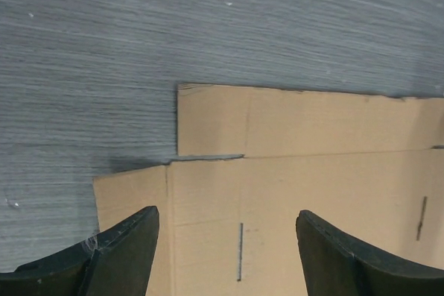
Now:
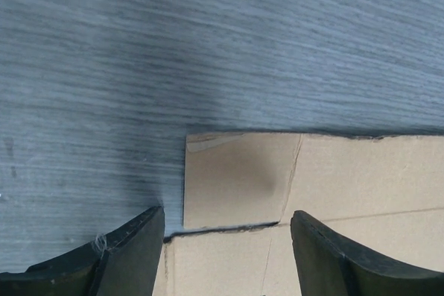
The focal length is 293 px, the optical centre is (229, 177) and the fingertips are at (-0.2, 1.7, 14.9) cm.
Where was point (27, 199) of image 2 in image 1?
[35, 206]
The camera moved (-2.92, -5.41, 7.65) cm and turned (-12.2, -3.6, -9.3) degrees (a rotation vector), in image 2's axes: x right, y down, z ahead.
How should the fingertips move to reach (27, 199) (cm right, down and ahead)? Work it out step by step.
In image 1: (35, 206)
Lens distortion: small
Corrected for the turn = (35, 206) rotated by (12.2, 3.6, 9.3) degrees = (61, 114)
Shift in y = 114 − 199 = -85 px
Pixels from centre = 114 − 177 = -63 px
Depth = (focal length × move down − pixels from centre × move ahead) ÷ shift = (293 × (-5.41) − (-63) × 7.65) ÷ (-85) = (-1585.13 − (-481.95)) ÷ (-85) = -1103.18 ÷ (-85) = 13.0 cm
Right of the camera = (x − centre x) × depth ÷ focal length = (27 − 229) × 13.0 ÷ 293 = -9.0 cm
Down from the camera = (y − centre y) × depth ÷ focal length = (199 − 177) × 13.0 ÷ 293 = 1.0 cm
Offset = (right, down, depth) − fingertips = (-9.0, 1.0, 13.0) − (-0.2, 1.7, 14.9) = (-8.8, -0.7, -1.9) cm
Between the fingers? no
